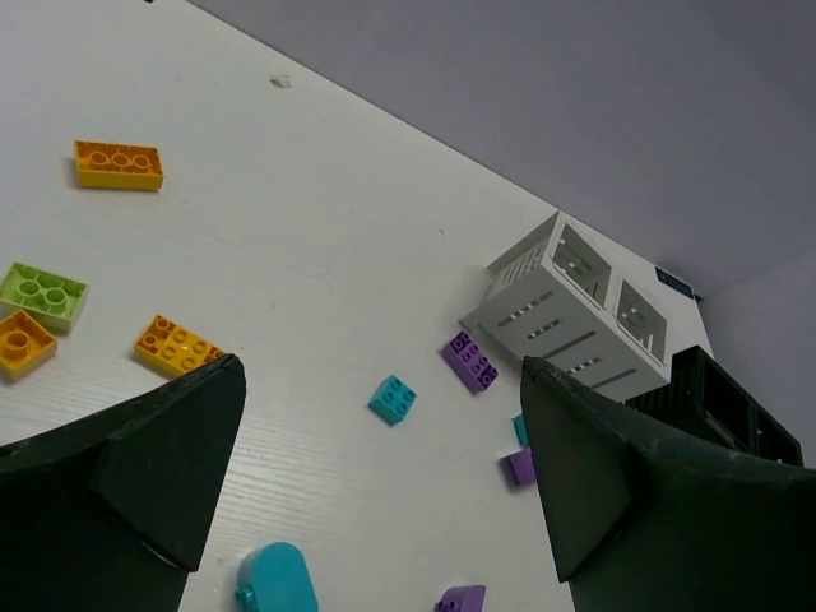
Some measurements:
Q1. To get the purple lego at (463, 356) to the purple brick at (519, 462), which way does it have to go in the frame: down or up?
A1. Down.

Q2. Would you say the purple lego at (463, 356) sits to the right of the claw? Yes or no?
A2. Yes.

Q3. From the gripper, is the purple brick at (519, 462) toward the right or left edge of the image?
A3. Right.

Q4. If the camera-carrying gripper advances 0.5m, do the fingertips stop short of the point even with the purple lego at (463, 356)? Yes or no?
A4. No.

